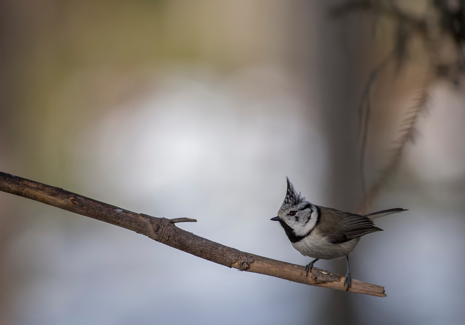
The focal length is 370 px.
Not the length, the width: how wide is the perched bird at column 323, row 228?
56 mm
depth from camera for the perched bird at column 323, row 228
294 mm
